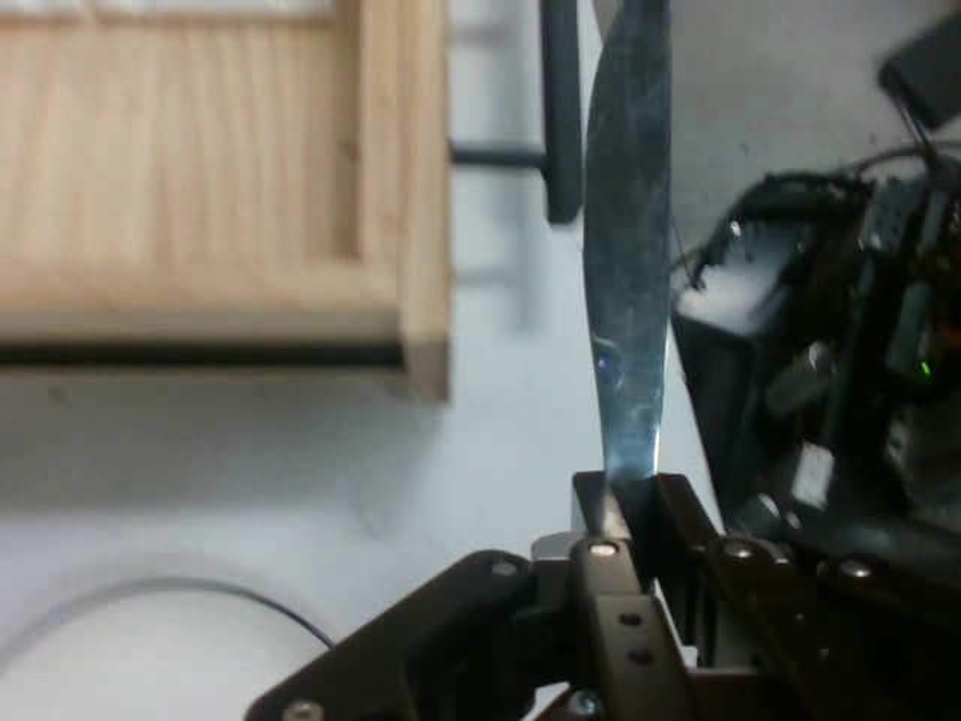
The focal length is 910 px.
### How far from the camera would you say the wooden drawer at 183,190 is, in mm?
From the look of it, the wooden drawer at 183,190 is 418 millimeters from the camera.

